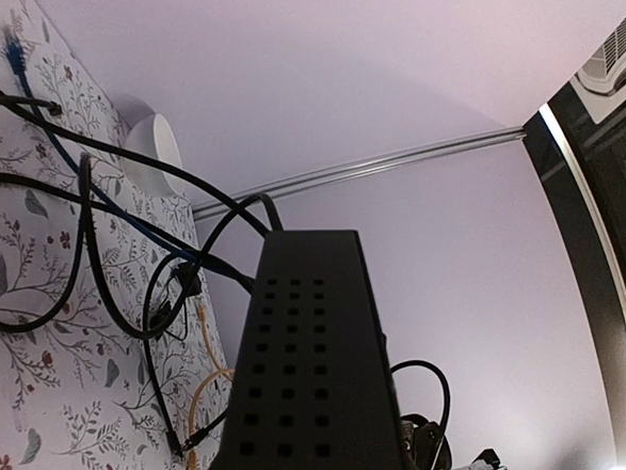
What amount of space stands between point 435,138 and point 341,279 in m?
0.87

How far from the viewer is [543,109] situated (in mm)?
1940

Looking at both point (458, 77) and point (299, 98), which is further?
point (458, 77)

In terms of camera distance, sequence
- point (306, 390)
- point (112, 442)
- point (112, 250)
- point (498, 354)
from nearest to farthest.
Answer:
1. point (306, 390)
2. point (112, 442)
3. point (112, 250)
4. point (498, 354)

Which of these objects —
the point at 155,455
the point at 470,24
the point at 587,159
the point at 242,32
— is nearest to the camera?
the point at 155,455

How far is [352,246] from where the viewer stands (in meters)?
0.10

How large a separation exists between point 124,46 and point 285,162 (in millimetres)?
460

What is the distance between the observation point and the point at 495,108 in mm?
772

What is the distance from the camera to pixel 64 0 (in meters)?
0.26

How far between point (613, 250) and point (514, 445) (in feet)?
5.26

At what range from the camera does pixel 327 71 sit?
1.697ft

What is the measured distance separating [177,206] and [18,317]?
516 mm

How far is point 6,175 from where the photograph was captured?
0.20m

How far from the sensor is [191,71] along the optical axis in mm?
433

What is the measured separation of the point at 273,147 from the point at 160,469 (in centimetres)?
58.2

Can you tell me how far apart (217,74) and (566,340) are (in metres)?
1.02

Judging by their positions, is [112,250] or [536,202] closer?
[112,250]

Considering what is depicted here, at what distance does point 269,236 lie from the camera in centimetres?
10.1

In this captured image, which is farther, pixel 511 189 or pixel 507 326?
pixel 511 189

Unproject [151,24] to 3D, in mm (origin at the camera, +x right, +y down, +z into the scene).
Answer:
(-182, -238, 336)

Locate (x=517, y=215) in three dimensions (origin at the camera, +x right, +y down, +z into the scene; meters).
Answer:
(0.562, -0.054, 0.890)

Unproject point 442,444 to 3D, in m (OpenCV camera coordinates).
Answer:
(0.123, 0.199, 0.291)

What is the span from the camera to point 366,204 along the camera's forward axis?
0.88 metres
